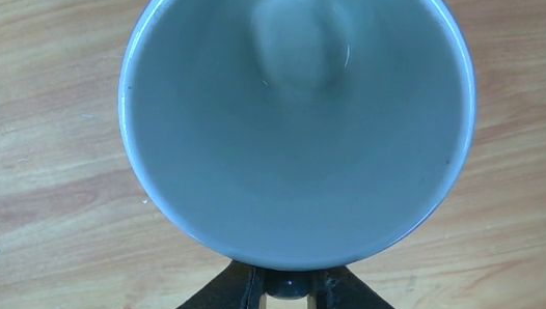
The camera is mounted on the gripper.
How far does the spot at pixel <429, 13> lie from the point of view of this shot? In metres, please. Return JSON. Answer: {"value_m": 0.081}
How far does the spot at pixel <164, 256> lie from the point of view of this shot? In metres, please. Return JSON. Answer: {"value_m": 0.196}
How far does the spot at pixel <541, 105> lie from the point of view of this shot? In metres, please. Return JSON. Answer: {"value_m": 0.180}
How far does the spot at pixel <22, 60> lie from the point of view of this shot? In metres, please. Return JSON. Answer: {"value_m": 0.171}
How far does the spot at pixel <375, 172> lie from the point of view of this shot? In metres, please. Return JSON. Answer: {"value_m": 0.109}
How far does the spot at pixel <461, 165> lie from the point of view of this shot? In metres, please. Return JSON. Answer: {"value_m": 0.088}
